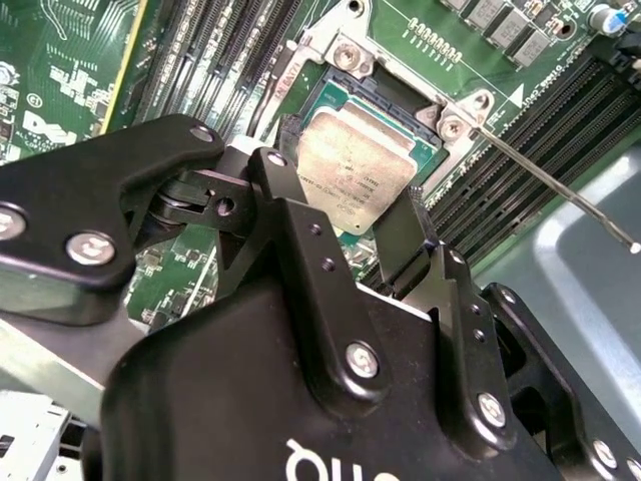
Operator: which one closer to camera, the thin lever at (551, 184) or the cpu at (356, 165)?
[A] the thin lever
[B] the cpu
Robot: [A] the thin lever
